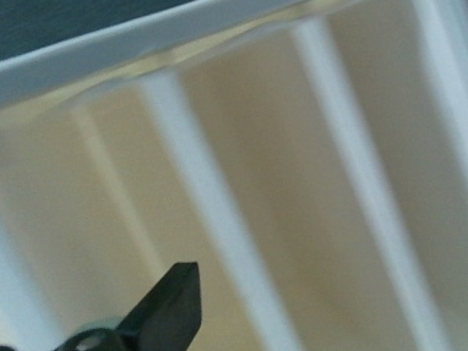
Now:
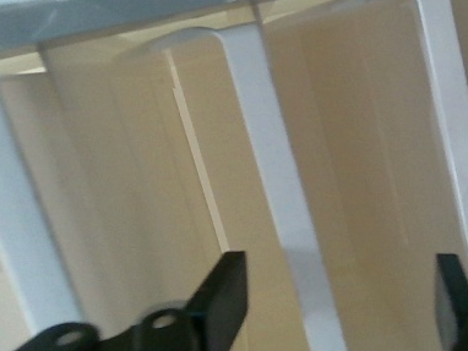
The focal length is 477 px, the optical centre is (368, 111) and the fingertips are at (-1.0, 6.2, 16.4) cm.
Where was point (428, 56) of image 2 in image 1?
[318, 71]
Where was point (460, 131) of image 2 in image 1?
[354, 125]
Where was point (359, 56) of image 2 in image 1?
[260, 81]
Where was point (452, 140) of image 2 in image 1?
[349, 134]
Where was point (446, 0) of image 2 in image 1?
[325, 25]
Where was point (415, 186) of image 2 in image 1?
[328, 179]
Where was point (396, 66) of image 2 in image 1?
[293, 83]
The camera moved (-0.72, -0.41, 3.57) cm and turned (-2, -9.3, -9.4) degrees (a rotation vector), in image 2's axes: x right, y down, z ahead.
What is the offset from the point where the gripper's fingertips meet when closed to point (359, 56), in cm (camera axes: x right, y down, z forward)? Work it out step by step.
Match in image 1: (260, 81)
Lens distortion: small, but the shift is too small to rely on once the turn is undone
Depth by eye ≈ 20.4 cm
Right of the camera = (x − centre x) × depth ÷ focal length = (359 − 368) × 20.4 ÷ 477 = -0.4 cm
Down from the camera = (y − centre y) × depth ÷ focal length = (56 − 111) × 20.4 ÷ 477 = -2.4 cm
From the fingertips = (right, down, depth) − fingertips = (-0.4, -2.4, 20.4) − (-1.0, 6.2, 16.4) = (0.6, -8.6, 4.0) cm
Is that point where the fingertips would close? no
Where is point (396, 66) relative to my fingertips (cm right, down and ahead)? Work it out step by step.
Match in image 1: (293, 83)
Lens distortion: small
With the camera's turn undone = (293, 83) rotated by (2, 9.3, 9.4) degrees = (377, 61)
Parallax in x = 377 − 396 = -19 px
Pixels from centre = 377 − 368 = 9 px
Depth = (focal length × move right − pixels from centre × move ahead) ÷ parallax = (477 × (-0.72) − 9 × 3.57) ÷ (-19) = (-343.44 − 32.13) ÷ (-19) = -375.57 ÷ (-19) = 19.8 cm
Right of the camera = (x − centre x) × depth ÷ focal length = (396 − 368) × 19.8 ÷ 477 = 1.2 cm
Down from the camera = (y − centre y) × depth ÷ focal length = (66 − 111) × 19.8 ÷ 477 = -1.9 cm
From the fingertips = (right, down, depth) − fingertips = (1.2, -1.9, 19.8) − (-1.0, 6.2, 16.4) = (2.2, -8.1, 3.4) cm
Is that point where the fingertips would close? no
